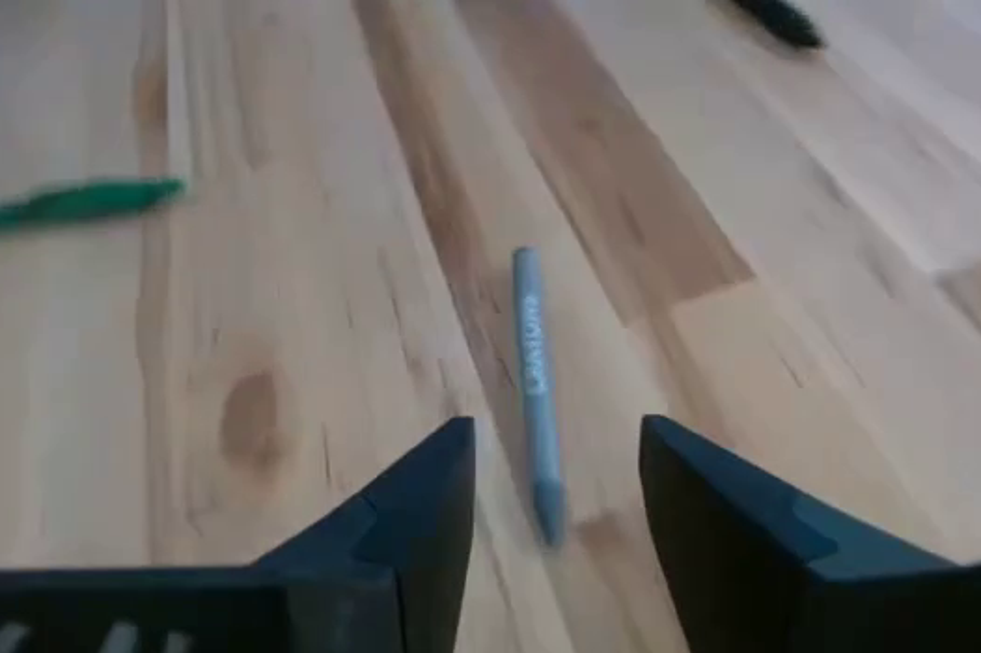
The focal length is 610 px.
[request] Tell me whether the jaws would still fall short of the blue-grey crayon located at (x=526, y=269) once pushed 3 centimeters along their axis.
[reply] yes
